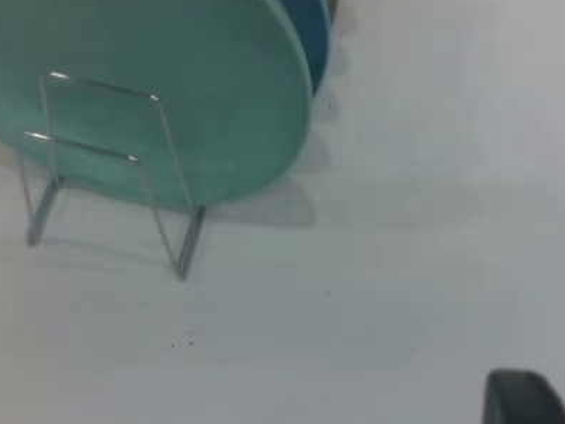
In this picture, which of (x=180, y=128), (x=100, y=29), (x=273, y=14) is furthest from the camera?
(x=180, y=128)

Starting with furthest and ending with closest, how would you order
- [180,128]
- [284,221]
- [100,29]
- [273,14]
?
1. [284,221]
2. [180,128]
3. [100,29]
4. [273,14]

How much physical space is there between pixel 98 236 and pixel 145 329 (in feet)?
0.210

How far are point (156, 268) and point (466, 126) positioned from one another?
0.208 meters

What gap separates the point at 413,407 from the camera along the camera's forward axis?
43.4 cm

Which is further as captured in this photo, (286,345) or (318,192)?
(318,192)

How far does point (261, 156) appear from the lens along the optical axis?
17.25 inches

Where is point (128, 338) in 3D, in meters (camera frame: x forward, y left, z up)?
(0.448, 0.080, -0.066)

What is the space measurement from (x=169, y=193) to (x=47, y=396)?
0.126 meters

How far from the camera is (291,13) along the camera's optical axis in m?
0.389

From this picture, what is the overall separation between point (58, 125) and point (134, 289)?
97mm

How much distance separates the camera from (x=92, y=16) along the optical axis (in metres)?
0.397

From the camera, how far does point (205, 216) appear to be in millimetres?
489

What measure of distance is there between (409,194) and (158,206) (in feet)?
0.476

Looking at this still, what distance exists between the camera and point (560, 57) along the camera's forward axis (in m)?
0.561

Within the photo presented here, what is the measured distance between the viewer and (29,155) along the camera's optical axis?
1.587ft

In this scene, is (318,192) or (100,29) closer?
(100,29)

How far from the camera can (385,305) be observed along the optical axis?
463 mm

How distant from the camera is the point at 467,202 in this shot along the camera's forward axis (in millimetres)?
501

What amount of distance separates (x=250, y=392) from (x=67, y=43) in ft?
0.635

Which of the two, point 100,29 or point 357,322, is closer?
point 100,29

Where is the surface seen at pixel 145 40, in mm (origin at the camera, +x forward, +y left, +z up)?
(399, 63, 79)

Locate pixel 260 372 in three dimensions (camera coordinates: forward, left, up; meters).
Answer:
(0.441, 0.011, -0.082)
